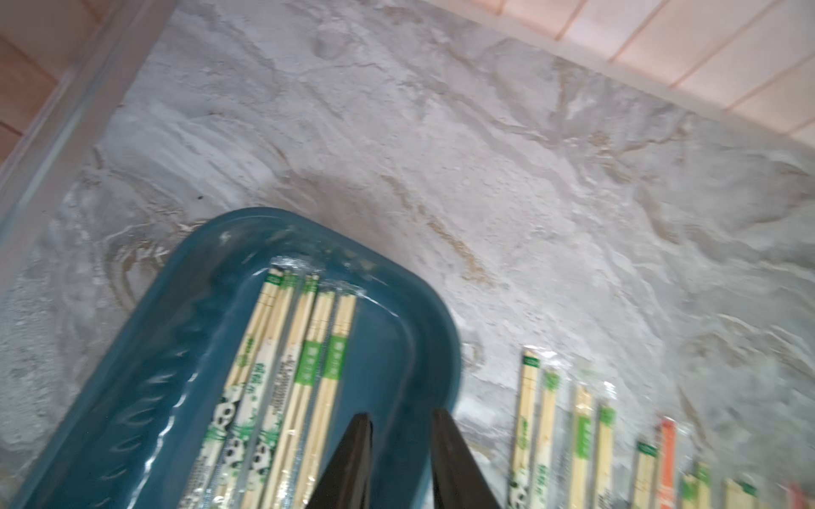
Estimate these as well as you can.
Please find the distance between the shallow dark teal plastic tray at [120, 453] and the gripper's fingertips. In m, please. 0.181 metres
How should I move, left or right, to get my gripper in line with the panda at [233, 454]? Left
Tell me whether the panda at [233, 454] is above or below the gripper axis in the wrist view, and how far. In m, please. 0.101 metres down
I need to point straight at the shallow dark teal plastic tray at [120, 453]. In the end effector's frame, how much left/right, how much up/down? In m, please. 0.160 metres left, 0.077 metres down
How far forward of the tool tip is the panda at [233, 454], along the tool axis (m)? 0.050 metres
